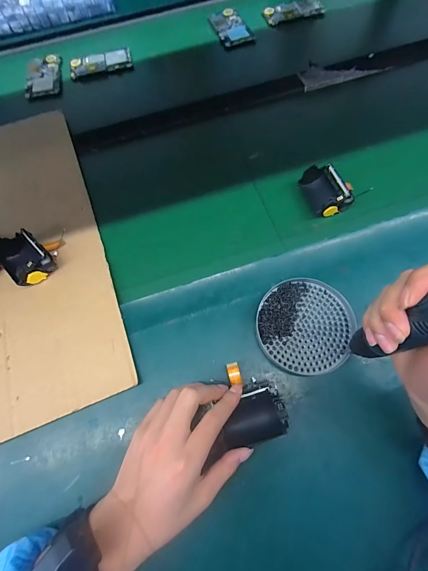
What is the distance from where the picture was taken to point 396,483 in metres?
0.302

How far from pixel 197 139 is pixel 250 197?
0.519 ft

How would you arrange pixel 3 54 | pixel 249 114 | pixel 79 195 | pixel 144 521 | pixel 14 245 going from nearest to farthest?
pixel 144 521 < pixel 14 245 < pixel 79 195 < pixel 249 114 < pixel 3 54

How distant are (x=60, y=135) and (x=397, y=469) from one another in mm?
664

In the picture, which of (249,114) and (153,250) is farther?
(249,114)

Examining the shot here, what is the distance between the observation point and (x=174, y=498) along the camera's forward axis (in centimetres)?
24.7

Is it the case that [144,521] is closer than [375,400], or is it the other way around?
[144,521]

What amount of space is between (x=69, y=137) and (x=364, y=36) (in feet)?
2.854

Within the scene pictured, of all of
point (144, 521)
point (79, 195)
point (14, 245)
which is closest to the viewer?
point (144, 521)

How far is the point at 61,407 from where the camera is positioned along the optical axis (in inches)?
13.14

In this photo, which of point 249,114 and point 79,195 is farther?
point 249,114

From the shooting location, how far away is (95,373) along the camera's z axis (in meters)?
0.346

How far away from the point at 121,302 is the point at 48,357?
0.356 ft

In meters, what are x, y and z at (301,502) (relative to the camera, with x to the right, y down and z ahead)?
(0.091, 0.224, 0.302)

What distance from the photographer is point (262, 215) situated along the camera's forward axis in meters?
0.438

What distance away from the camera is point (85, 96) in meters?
0.582

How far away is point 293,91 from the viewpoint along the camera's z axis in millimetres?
530

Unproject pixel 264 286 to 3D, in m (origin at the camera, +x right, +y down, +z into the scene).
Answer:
(0.067, 0.002, 0.382)

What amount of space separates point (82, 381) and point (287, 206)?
1.190 feet

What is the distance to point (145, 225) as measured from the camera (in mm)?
450

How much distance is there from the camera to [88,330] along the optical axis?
37.1 cm

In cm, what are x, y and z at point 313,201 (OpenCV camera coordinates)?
(14.8, -12.5, 43.3)

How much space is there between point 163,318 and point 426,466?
12.47 inches
